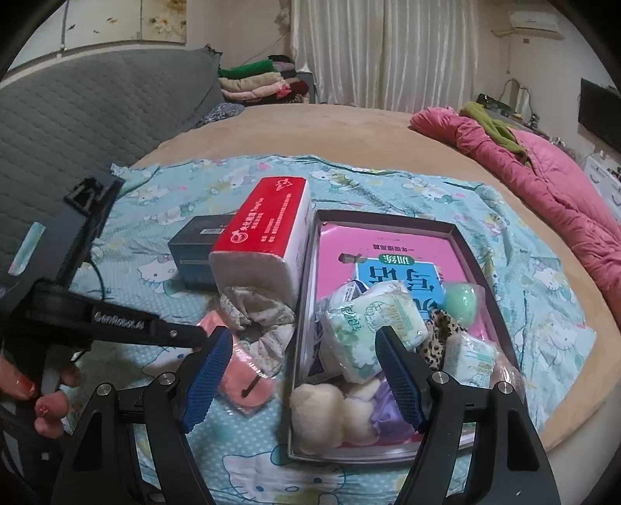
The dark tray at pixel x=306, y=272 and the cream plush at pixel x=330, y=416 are 15.4 cm apart.
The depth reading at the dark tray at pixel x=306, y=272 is 25.5 cm.
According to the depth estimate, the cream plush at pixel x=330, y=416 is 13.1 cm from the camera.
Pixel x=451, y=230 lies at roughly 32.6 cm from the camera.
